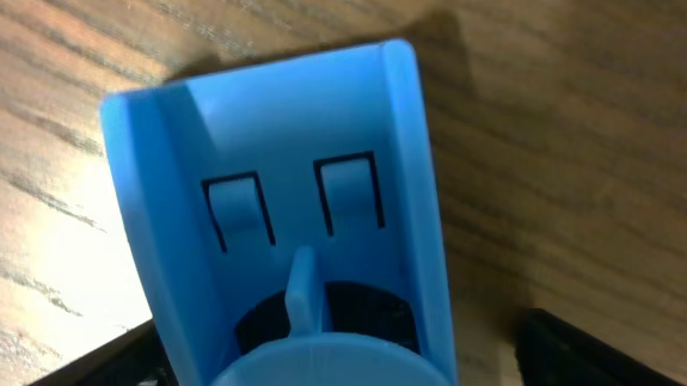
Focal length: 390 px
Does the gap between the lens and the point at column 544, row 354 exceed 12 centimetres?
No
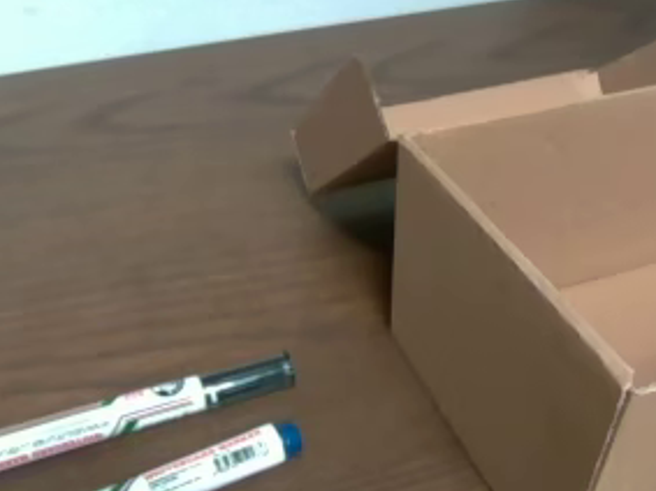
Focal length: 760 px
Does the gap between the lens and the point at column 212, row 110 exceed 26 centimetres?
Yes
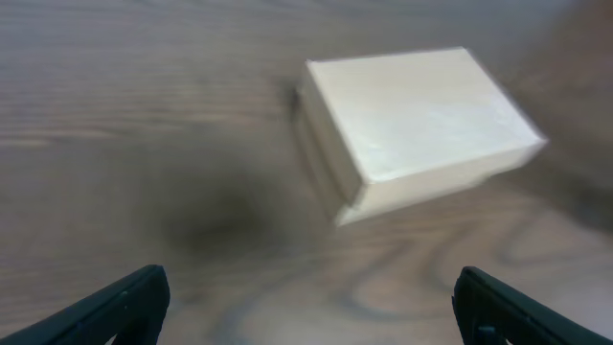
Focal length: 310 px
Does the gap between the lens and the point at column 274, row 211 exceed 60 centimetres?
No
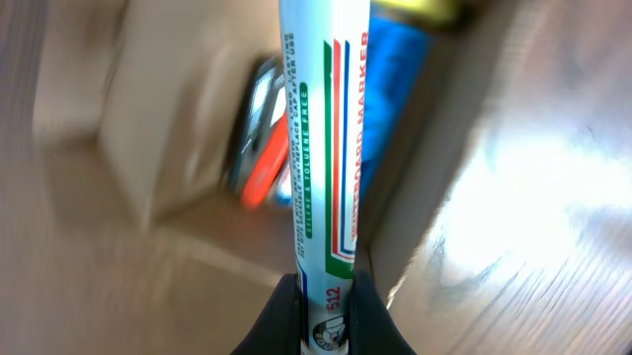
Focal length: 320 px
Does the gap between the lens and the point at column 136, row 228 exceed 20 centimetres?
Yes
